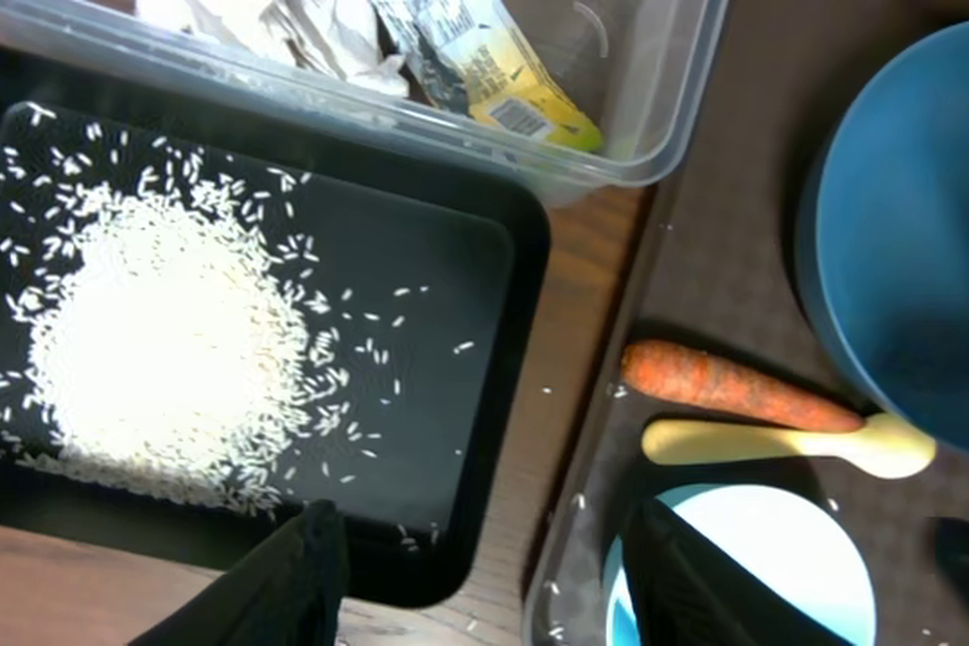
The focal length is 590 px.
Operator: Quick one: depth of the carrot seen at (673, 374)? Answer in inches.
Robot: 10.6 inches
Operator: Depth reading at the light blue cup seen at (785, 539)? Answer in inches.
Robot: 10.2 inches
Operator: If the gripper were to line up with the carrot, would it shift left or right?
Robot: Right
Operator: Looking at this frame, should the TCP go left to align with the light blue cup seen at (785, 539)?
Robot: Nope
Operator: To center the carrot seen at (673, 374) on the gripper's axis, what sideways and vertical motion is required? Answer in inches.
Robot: Right by 3.5 inches, down by 2.6 inches
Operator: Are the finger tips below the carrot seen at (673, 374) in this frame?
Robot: Yep
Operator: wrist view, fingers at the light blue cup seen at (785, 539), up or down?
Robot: Down
